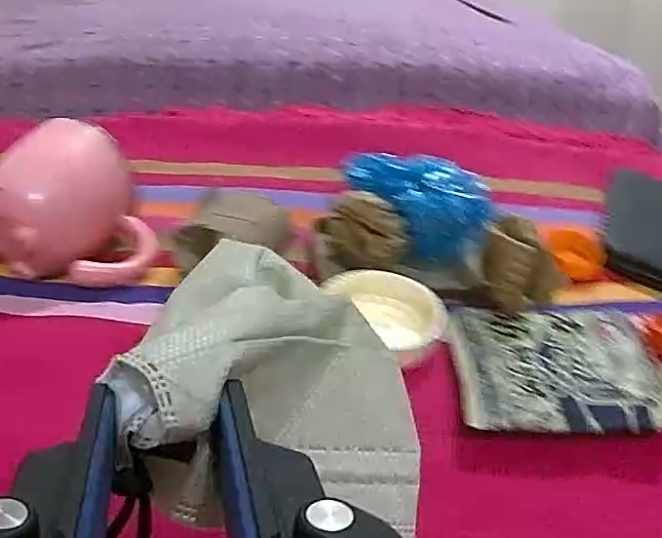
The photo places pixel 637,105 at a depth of 42 inches.
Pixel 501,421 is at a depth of 9 inches.
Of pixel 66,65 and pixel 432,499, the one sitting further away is pixel 66,65.
